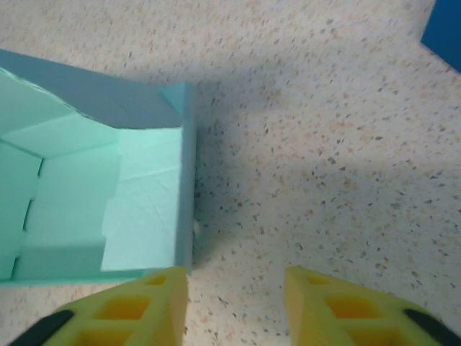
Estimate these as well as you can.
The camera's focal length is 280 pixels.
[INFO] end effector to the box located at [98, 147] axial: 13.1 cm.
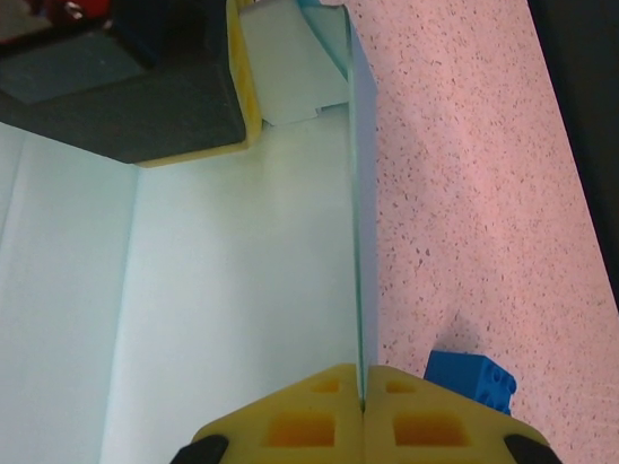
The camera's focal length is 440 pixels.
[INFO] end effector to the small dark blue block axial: 10.9 cm.
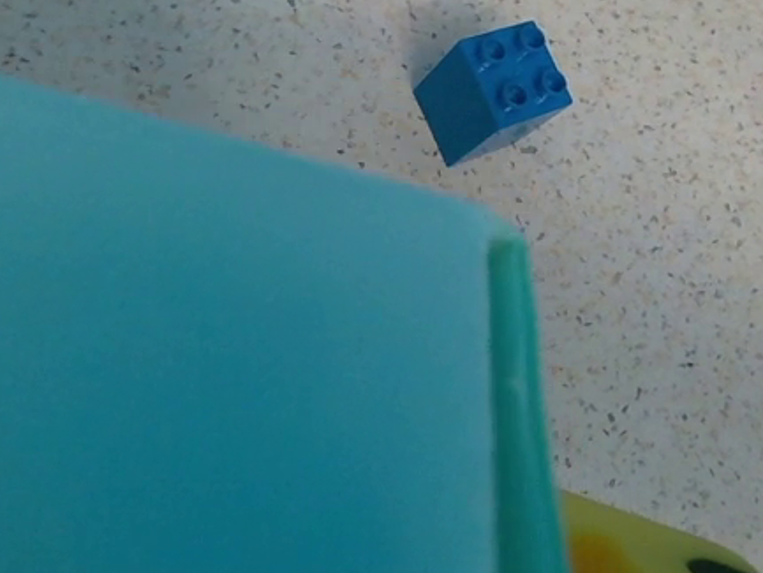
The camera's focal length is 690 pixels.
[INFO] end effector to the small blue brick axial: 15.0 cm.
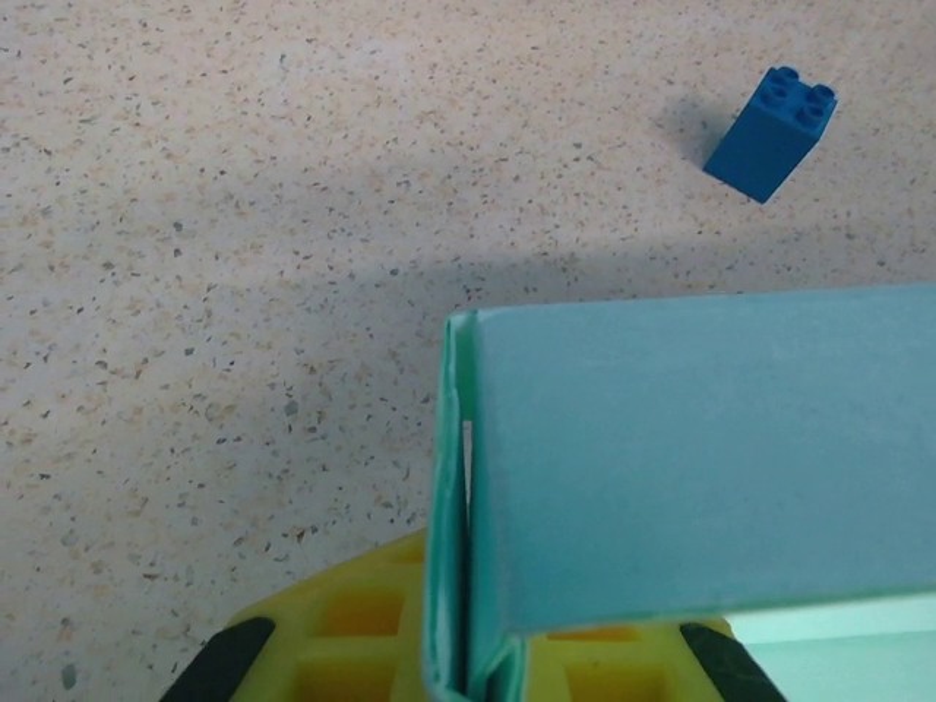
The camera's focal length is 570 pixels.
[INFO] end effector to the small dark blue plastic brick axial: 17.9 cm.
